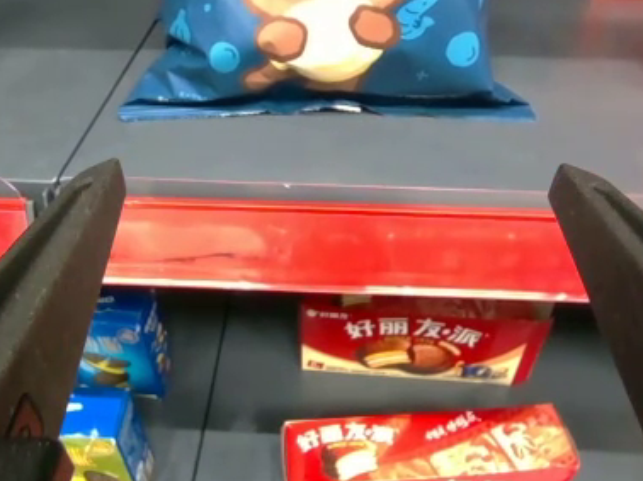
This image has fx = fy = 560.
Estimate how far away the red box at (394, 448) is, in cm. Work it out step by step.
Actual span ≈ 25.2 cm
Edges: (283, 448), (575, 448)
Span in pixels = 575 - 283 = 292 px
Distance from the camera = focal length * actual span / span in pixels = 560 * 25.2 / 292 = 48.3 cm
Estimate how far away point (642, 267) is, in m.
0.091
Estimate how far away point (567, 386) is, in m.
0.629
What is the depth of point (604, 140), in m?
0.279
